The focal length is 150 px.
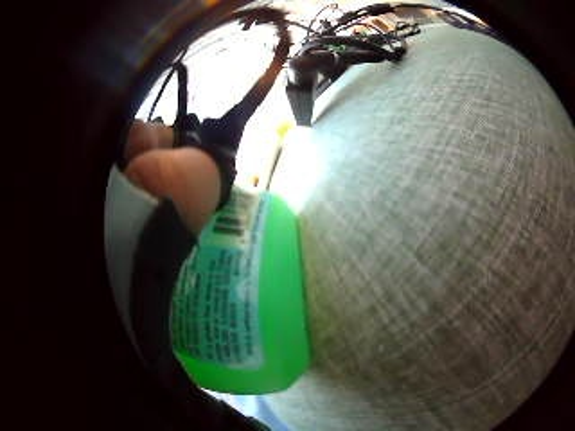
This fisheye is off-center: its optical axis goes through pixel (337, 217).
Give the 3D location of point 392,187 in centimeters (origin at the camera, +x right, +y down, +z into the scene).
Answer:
(1.7, -0.9, 4.4)

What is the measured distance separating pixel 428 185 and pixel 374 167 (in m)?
0.023

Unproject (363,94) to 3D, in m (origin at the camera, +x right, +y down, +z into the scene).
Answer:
(0.018, -0.084, 0.076)

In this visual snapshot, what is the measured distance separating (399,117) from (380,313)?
0.228 ft

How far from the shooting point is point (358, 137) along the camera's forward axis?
6.6 centimetres

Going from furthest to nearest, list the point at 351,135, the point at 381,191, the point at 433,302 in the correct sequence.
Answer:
the point at 351,135
the point at 381,191
the point at 433,302

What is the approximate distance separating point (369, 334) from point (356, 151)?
71 mm

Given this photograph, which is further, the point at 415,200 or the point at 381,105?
the point at 381,105

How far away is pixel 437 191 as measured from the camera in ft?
0.104

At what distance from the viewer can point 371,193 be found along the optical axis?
0.050 metres

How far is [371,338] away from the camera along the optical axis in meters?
0.032

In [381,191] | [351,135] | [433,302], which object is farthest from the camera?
[351,135]

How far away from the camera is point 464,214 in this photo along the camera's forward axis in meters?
0.025

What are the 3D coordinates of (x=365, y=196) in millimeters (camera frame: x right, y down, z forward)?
(10, -7, 52)

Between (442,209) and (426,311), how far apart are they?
0.024m

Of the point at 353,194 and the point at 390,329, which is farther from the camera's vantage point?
the point at 353,194

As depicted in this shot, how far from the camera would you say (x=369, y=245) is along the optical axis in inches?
1.76

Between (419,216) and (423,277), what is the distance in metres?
0.015

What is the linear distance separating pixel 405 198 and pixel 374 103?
0.205 feet

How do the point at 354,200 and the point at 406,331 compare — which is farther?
the point at 354,200

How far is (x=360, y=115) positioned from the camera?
71 millimetres

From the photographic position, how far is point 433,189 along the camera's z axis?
0.032m

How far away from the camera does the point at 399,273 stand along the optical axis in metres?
0.034
